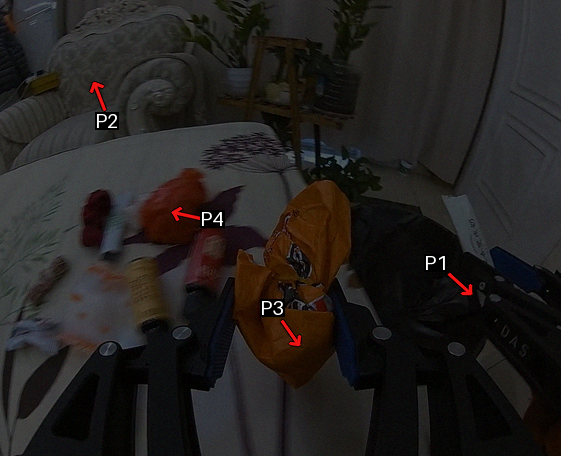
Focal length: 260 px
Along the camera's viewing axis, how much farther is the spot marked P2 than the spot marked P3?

Approximately 96.3 cm.

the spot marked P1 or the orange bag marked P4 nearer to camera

That's the orange bag marked P4.

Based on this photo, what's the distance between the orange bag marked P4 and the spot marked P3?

Around 14.0 cm, point to point.

